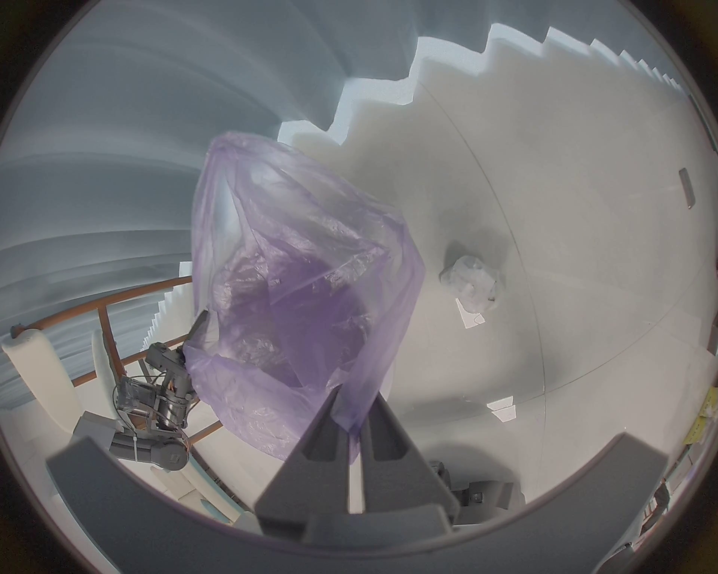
Query: For this image, determine the depth of the surface at 507,181. Answer in a sentence.
Result: It's roughly 250 mm from the lens.
Query: For this image, determine the depth of the surface at 425,342. Answer in a sentence.
Result: It's roughly 366 mm from the lens.
Query: For this image, determine the depth of the surface at 458,172. Answer in a sentence.
Result: It's roughly 276 mm from the lens.
Query: For this image, determine the depth of the surface at 505,220. Answer in a sentence.
Result: It's roughly 266 mm from the lens.
Query: For this image, determine the depth of the surface at 524,383. Answer in a sentence.
Result: It's roughly 302 mm from the lens.
Query: For this image, determine the depth of the surface at 272,119. Answer in a sentence.
Result: It's roughly 322 mm from the lens.
Query: Estimate how far from the lens the surface at 450,281 is. Tell me briefly.
Result: About 314 mm from the camera.
Query: What is the true 3D distance from the surface at 425,342 to the surface at 450,281? Tell me briefly.
Result: Somewhere around 133 mm.
